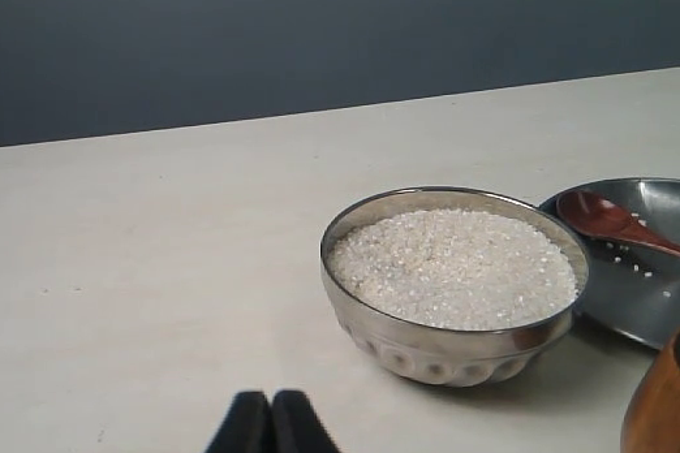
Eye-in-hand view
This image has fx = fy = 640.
<question>If we cropped this photo down to only its left half, would the wooden cup still be in it?
(A) no
(B) yes</question>
<answer>A</answer>
<question>Would the horizontal pixel coordinate of the centre be smaller than that of the wooden cup?
(A) no
(B) yes</question>
<answer>B</answer>
